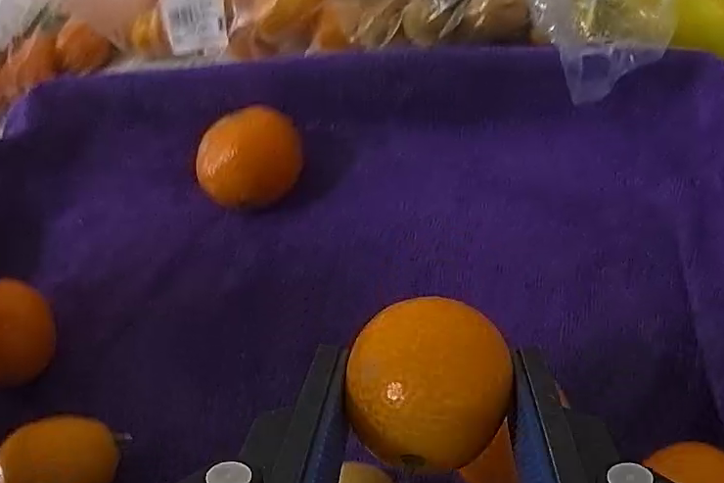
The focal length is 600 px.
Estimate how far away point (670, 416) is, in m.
0.149
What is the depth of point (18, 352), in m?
0.171
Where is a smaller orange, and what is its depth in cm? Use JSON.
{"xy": [429, 382], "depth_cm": 10.0}
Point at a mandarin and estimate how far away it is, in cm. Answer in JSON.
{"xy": [249, 155], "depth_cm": 21.4}
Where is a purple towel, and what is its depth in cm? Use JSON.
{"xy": [614, 209], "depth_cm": 20.5}
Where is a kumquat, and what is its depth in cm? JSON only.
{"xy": [57, 460], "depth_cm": 13.4}
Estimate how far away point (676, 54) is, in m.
0.209
